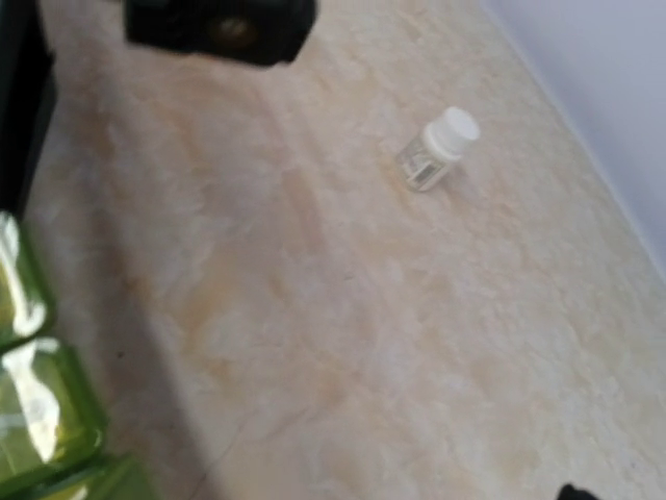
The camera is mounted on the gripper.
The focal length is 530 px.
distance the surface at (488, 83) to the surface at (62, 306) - 0.46 m
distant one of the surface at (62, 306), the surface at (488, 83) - The surface at (488, 83)
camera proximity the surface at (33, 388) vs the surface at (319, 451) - The surface at (33, 388)
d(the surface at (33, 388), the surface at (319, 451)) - 0.17 m
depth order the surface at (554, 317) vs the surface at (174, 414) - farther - The surface at (554, 317)
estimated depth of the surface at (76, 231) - 0.24 m
